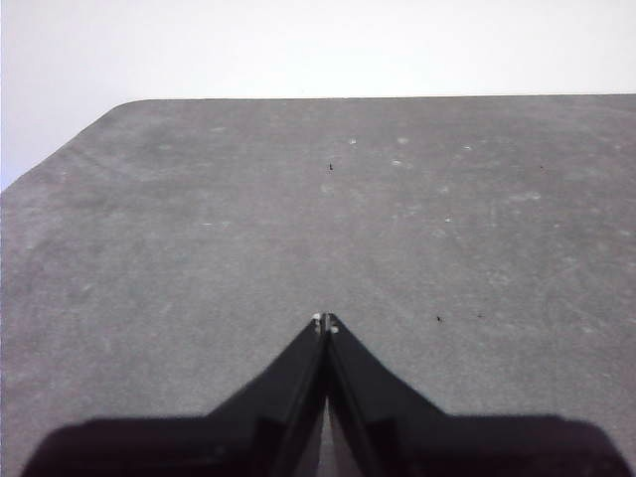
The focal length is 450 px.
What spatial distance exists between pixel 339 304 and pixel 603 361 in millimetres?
165

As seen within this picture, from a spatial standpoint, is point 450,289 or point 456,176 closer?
point 450,289

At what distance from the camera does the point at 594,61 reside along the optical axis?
73.9cm

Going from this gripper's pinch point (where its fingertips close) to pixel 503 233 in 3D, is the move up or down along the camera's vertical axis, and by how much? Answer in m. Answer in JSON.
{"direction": "up", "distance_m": 0.032}

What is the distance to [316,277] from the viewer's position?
343mm

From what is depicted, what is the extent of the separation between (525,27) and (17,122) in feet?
2.75

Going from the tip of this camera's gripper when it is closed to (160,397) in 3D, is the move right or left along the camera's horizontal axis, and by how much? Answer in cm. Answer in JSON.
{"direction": "left", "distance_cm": 9.2}

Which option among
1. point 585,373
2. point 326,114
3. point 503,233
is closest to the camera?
point 585,373

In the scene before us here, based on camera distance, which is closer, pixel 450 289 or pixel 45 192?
pixel 450 289

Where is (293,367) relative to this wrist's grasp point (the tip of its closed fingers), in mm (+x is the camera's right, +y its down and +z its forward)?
(-7, 1, -35)

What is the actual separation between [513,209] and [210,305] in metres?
0.29

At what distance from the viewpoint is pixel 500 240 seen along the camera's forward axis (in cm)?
38.3

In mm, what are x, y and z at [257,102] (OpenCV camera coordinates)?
(-111, -225, 747)

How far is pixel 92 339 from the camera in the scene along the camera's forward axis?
292 mm

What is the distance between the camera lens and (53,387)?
0.854 ft

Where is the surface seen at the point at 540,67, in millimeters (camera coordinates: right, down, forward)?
(352, -282, 744)

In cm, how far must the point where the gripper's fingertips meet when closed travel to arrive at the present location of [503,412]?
15.9

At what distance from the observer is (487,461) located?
0.05 metres

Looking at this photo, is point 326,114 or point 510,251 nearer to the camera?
point 510,251

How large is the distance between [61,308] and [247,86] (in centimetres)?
52.7

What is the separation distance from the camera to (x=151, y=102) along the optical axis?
0.76 meters

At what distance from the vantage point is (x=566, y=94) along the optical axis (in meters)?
0.77

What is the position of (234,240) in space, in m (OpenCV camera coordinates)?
(-0.079, 0.002, 0.389)

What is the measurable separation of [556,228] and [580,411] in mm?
200

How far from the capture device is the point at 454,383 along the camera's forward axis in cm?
25.8

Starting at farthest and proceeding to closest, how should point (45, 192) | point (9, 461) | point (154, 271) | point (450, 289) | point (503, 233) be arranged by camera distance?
point (45, 192)
point (503, 233)
point (154, 271)
point (450, 289)
point (9, 461)

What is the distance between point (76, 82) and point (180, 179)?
0.39 metres
